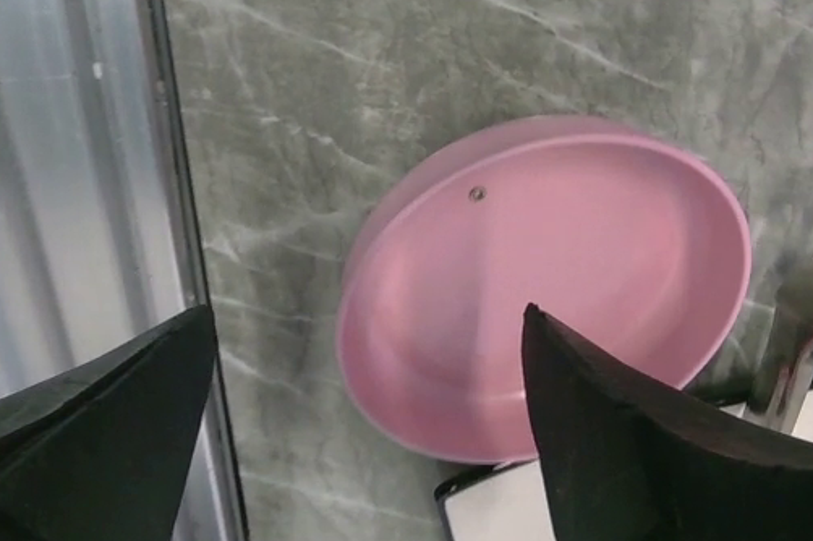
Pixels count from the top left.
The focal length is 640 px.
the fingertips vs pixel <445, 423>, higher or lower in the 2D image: Higher.
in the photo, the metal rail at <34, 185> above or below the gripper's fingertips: Above.
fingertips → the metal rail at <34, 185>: 0.108 m.
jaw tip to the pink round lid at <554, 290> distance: 0.072 m.
